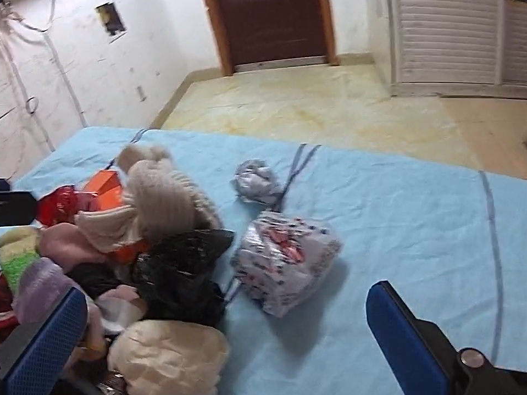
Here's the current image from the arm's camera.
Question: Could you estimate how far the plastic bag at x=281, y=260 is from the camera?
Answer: 17.5 cm

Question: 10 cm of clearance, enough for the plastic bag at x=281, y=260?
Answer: yes

